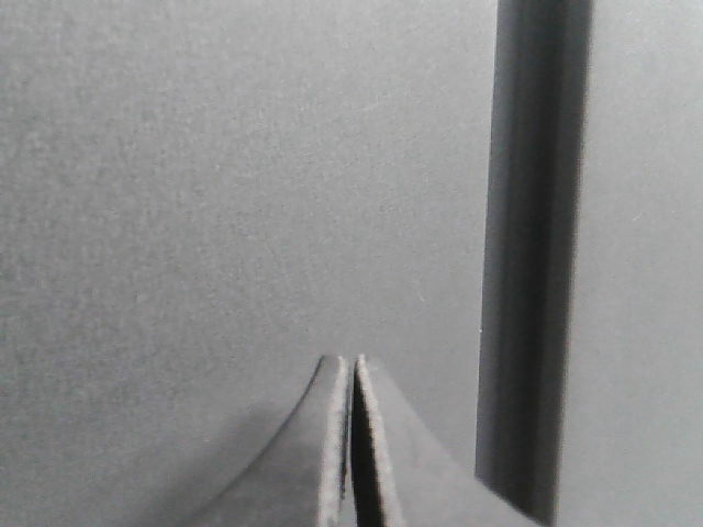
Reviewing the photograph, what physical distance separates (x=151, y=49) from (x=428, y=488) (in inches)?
4.12

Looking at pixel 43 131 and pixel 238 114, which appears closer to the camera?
pixel 43 131

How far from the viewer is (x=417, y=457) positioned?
0.078m

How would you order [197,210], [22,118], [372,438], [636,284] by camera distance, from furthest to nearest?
1. [636,284]
2. [197,210]
3. [22,118]
4. [372,438]

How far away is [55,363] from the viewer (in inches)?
4.64

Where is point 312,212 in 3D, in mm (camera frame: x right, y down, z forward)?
(-11, -8, 155)

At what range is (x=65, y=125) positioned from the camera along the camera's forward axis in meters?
0.113

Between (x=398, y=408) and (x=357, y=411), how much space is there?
1.1cm

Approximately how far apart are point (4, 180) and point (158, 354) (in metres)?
0.051

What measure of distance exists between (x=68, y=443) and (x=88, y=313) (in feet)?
0.098

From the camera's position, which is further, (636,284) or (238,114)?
(636,284)

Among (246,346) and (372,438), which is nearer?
(372,438)

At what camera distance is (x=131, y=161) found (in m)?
0.121

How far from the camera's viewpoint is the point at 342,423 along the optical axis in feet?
0.300

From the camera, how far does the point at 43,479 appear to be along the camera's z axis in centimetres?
12.0

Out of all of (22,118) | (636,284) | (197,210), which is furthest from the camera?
(636,284)

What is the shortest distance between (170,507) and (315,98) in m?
0.114

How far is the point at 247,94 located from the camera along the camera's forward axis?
0.135 meters

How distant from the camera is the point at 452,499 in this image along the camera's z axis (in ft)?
0.225

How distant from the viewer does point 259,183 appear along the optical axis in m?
0.141

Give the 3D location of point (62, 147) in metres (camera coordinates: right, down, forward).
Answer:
(-0.060, -0.019, 0.113)

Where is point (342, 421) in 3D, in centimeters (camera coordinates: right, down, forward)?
(-0.2, 3.0, 9.2)
